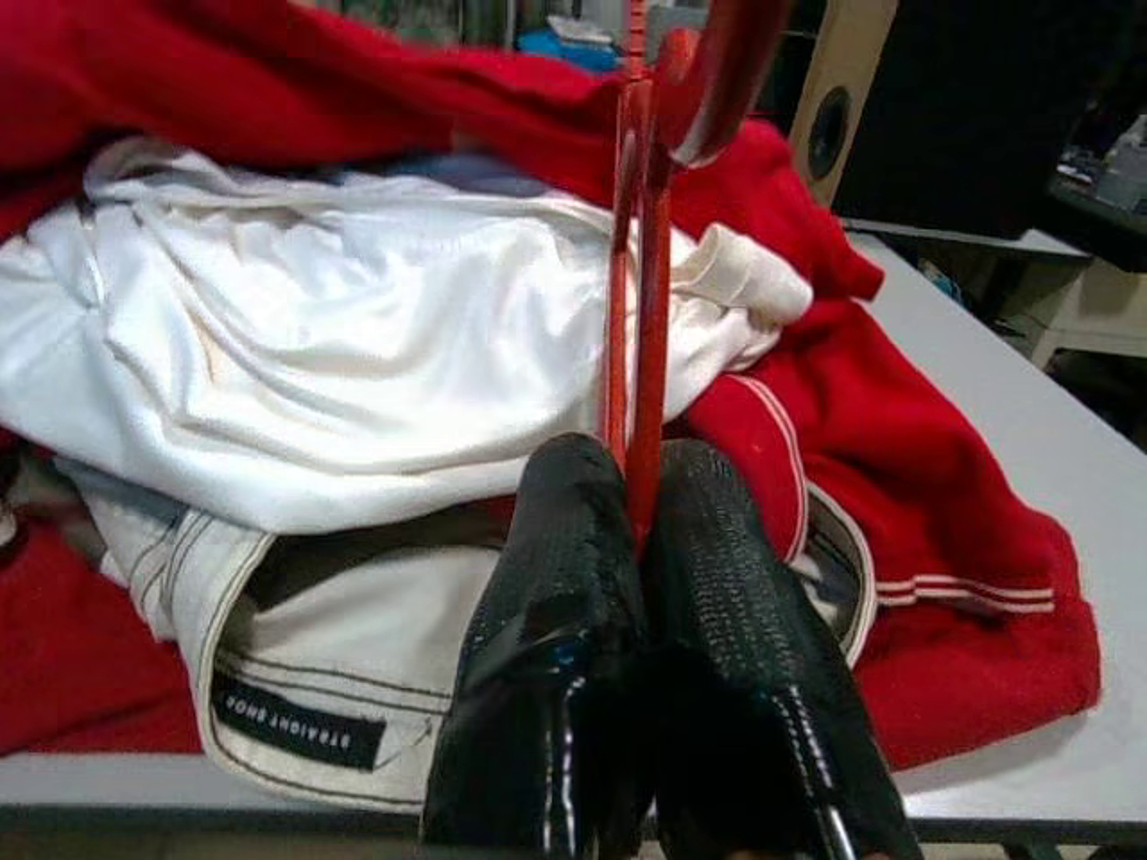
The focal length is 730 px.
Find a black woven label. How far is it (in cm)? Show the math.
Location: (319, 735)
Edge pixels: (212, 700), (377, 749)
Span in the image = √((377 - 212)² + (749 - 700)²) = 172 px
Real span ≈ 4.7 cm
Depth = focal length × real span / span in the image = 730 × 4.7 / 172 = 19.9 cm
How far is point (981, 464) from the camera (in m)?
0.271
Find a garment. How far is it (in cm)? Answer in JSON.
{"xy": [344, 350], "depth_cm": 22.0}
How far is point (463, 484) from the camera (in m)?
0.202
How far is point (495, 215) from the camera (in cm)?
24.6
